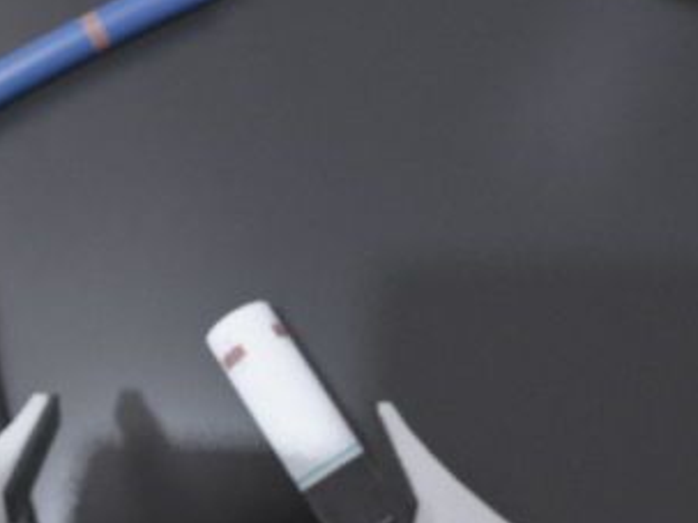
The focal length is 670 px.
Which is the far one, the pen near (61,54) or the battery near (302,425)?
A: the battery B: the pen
B
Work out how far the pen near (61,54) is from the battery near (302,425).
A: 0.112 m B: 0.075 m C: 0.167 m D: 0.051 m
A
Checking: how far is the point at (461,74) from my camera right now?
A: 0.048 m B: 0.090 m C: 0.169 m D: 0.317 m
C
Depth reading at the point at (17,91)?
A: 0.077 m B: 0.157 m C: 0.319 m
B
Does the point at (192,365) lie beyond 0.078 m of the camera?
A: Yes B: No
A
